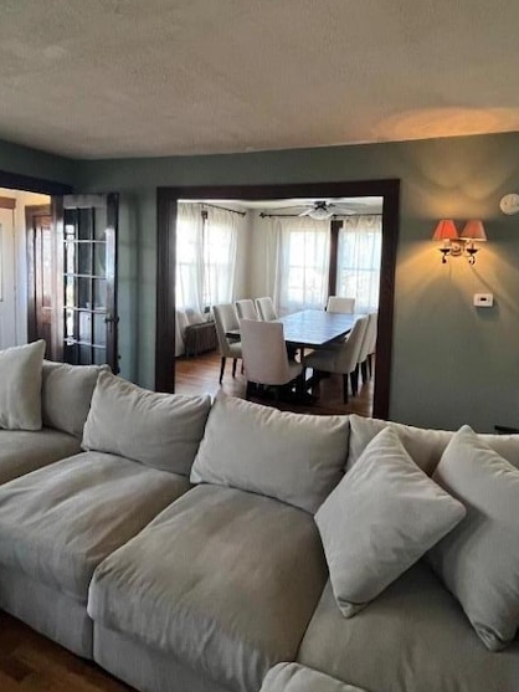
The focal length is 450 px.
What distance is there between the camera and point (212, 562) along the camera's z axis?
162 centimetres

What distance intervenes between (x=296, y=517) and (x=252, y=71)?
208 centimetres

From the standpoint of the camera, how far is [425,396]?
12.1 ft

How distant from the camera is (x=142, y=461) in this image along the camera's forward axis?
7.69 feet

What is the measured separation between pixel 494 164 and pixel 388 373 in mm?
1781

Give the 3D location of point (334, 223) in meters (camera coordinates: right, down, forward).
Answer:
(1.33, -2.20, 7.80)

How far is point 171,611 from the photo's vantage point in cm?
148

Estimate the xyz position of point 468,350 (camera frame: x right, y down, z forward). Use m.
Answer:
(1.61, 0.02, 3.48)

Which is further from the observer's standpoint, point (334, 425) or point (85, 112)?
point (85, 112)

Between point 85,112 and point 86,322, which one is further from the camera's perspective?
point 86,322

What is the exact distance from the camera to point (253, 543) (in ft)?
5.62

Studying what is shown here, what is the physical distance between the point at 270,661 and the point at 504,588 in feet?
2.21

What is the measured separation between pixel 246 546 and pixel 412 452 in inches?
28.0

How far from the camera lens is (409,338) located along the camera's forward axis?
12.0 ft

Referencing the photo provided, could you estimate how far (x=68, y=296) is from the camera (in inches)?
187

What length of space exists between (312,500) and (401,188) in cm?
261

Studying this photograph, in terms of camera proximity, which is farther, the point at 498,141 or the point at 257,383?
the point at 257,383

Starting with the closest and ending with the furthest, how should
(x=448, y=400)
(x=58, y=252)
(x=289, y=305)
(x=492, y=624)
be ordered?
1. (x=492, y=624)
2. (x=448, y=400)
3. (x=58, y=252)
4. (x=289, y=305)

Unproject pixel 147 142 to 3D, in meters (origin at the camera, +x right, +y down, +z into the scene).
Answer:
(-0.97, -1.77, 3.77)

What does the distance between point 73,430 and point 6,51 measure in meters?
1.97

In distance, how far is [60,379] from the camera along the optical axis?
8.98 feet

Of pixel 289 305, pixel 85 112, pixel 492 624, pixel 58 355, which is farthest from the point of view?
pixel 289 305

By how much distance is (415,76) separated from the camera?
214 cm
